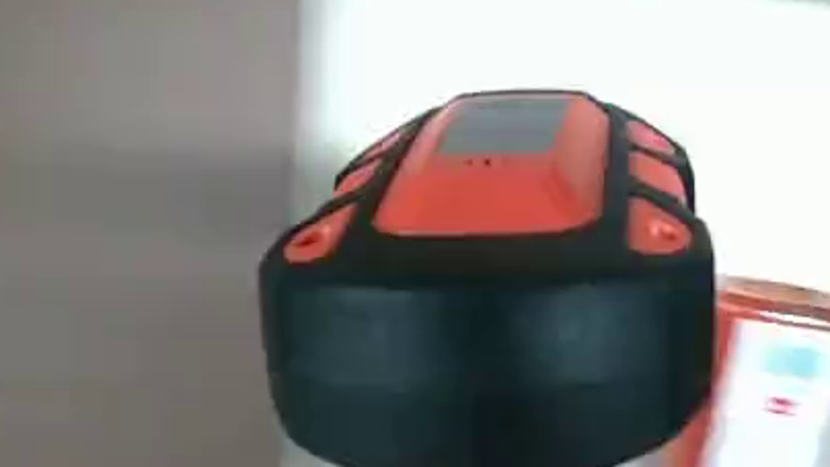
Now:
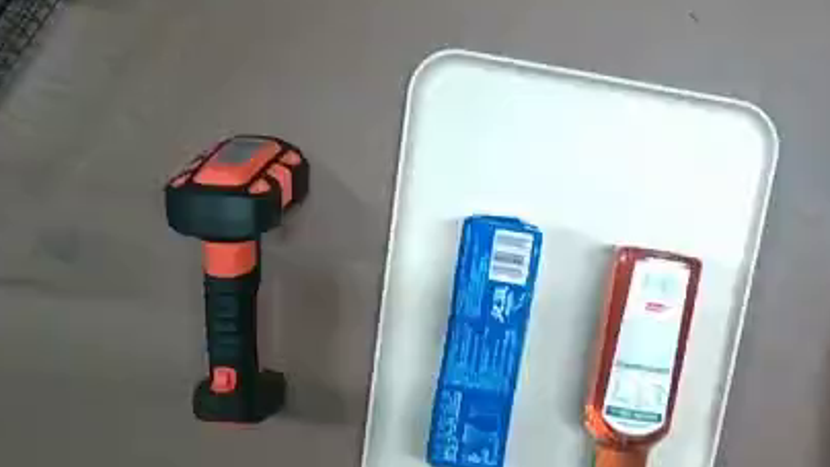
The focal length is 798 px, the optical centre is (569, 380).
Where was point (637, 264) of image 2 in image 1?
[749, 326]
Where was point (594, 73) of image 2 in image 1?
out of view
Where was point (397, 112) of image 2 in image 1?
[302, 45]
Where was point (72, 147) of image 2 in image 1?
out of view
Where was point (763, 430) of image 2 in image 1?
out of view
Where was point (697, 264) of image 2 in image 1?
out of view
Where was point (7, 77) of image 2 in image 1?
out of view
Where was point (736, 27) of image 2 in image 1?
out of view
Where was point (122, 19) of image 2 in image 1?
out of view
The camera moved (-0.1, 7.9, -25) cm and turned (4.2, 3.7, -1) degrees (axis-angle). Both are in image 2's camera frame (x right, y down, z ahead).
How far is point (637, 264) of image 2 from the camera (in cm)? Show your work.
In image 1: (749, 326)
Lens distortion: small
Corrected for the turn = (749, 326) rotated by (-4.2, -3.7, 1) degrees = (696, 388)
Parallax in y = 388 - 264 = 124 px
Pixels from centre = 388 - 380 = 8 px
Depth = (focal length × move down - pixels from centre × move ahead) / parallax = (798 × 7.9 - 8 × (-25)) / 124 = (6304.2 - (-200)) / 124 = 6504.2 / 124 = 52.5 cm
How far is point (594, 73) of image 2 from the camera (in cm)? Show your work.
In image 1: out of view, so can't triangulate
Depth ≈ 55.8 cm
